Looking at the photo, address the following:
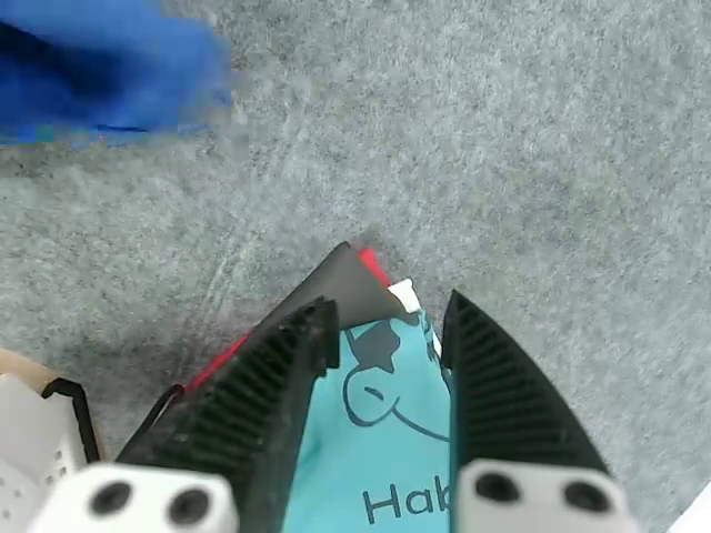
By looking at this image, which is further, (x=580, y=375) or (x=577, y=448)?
(x=580, y=375)

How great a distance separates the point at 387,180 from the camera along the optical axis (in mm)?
268

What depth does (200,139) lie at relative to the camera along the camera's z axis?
0.245m

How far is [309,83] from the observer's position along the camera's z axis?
245 mm

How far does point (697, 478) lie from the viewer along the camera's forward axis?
39.0cm

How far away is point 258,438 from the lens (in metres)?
0.091

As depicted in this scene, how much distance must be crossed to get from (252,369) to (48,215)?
19.1cm

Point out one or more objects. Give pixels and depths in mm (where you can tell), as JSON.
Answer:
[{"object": "dark cloth", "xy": [332, 292]}, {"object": "teal shirt", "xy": [384, 428], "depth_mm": 225}]

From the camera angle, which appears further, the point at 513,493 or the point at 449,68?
the point at 449,68

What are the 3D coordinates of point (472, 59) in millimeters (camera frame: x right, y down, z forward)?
(62, -101, 256)

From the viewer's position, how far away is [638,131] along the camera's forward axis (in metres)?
0.287

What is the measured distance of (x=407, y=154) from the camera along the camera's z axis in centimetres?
26.5

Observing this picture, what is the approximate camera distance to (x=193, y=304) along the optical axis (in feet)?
0.894

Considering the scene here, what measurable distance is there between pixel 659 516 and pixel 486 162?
1.088 feet

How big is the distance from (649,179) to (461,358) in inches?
9.88

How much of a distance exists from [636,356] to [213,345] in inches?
10.83

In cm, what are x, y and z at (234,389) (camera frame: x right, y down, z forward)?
(-2.3, 2.6, 10.0)

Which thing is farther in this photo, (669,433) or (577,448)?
(669,433)
